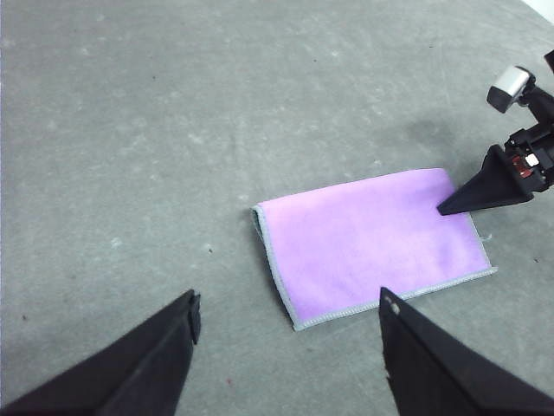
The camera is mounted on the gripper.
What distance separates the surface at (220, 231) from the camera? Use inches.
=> The camera is 14.7 in from the surface at (220, 231).
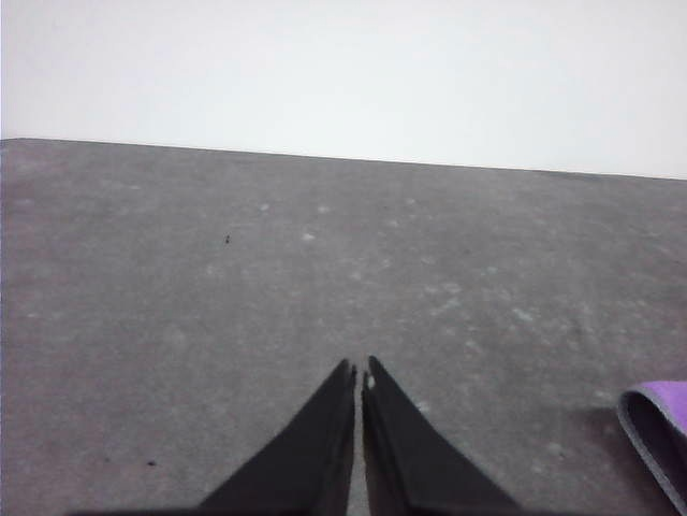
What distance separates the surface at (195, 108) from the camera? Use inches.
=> The camera is 26.4 in from the surface at (195, 108).
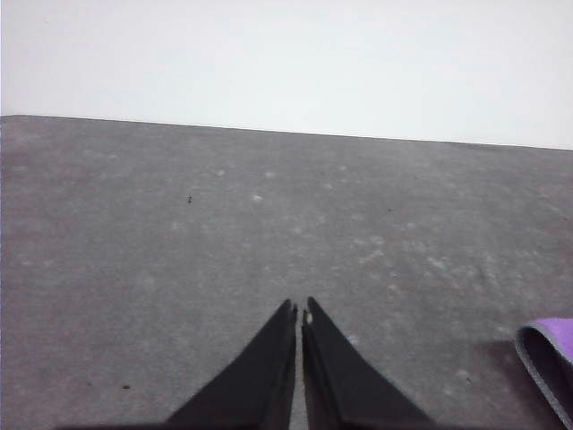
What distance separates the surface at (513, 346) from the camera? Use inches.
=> The camera is 12.2 in from the surface at (513, 346).
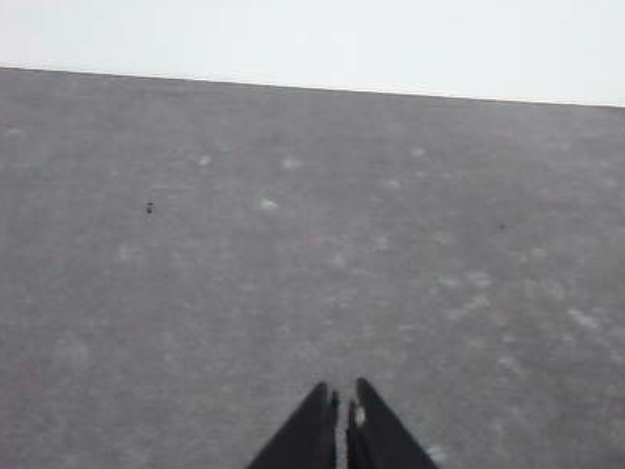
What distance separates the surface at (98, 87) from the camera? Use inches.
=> The camera is 26.8 in from the surface at (98, 87).
